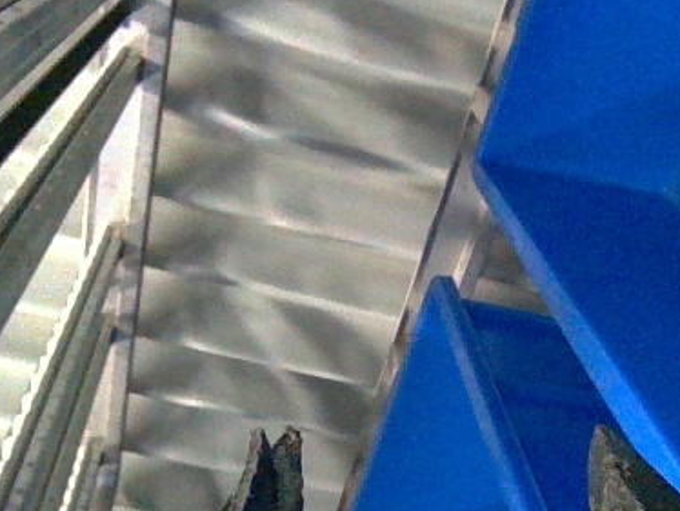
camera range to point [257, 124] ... 106.2 centimeters
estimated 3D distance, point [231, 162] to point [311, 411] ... 47.5 centimeters
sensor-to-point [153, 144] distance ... 102.3 centimeters
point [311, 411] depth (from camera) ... 129.0 centimeters
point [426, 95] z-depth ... 103.8 centimeters
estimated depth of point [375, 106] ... 104.7 centimeters
